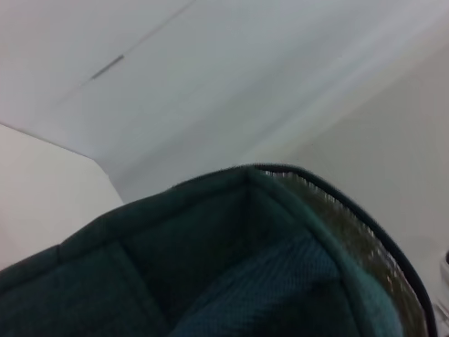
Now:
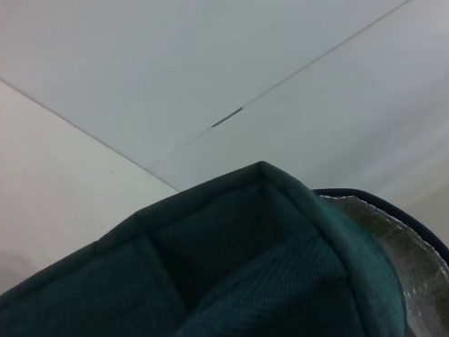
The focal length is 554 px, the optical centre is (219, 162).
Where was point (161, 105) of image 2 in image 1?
[26, 60]
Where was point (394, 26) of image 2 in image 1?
out of view
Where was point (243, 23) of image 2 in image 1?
out of view
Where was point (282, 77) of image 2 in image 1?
[164, 20]
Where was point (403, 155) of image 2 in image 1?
[305, 90]
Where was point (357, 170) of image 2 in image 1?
[260, 108]
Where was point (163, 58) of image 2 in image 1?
[15, 8]
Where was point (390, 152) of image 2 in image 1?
[291, 87]
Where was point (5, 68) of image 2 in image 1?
out of view
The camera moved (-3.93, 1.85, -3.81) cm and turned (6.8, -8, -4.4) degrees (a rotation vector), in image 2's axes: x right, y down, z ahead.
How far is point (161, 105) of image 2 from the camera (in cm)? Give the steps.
Same point in image 1: (26, 60)
Lens distortion: small
Corrected for the turn = (26, 60) rotated by (-6.8, 8, 4.4) degrees = (117, 119)
Parallax in x = 117 - 161 = -44 px
Pixels from centre = 117 - 219 = -102 px
Depth = (focal length * move right - pixels from centre * move ahead) / parallax = (554 * (-3.93) - (-102) * (-3.81)) / (-44) = (-2177.22 - 388.62) / (-44) = -2565.84 / (-44) = 58.3 cm
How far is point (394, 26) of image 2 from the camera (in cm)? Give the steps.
Same point in image 1: out of view, so can't triangulate
Depth: about 66.5 cm
